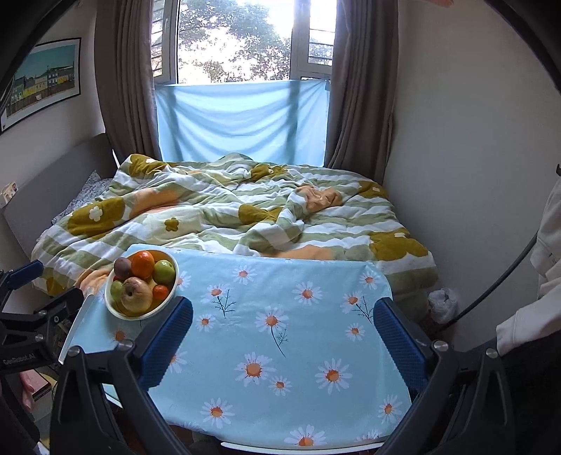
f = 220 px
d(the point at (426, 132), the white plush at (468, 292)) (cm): no white plush visible
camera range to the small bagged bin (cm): 67
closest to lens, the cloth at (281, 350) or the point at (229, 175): cloth at (281, 350)
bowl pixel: (115, 310)
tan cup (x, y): not visible
